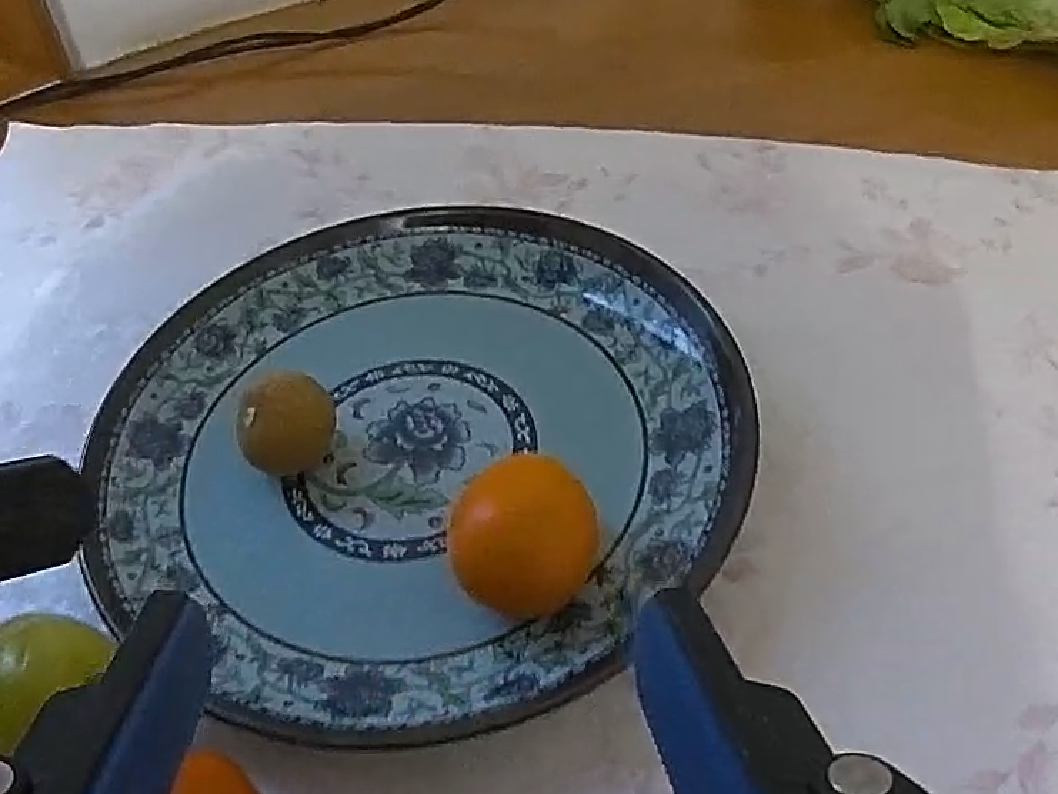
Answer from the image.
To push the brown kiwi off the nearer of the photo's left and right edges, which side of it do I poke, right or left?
right
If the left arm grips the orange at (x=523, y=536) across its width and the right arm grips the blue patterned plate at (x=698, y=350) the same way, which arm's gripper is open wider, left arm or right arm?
right arm
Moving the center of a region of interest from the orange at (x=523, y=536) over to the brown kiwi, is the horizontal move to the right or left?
left
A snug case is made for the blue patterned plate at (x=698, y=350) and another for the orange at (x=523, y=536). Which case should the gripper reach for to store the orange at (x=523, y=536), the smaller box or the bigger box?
the smaller box
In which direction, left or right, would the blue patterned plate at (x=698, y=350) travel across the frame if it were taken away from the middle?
right
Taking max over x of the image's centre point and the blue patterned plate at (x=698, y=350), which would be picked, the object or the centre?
the object
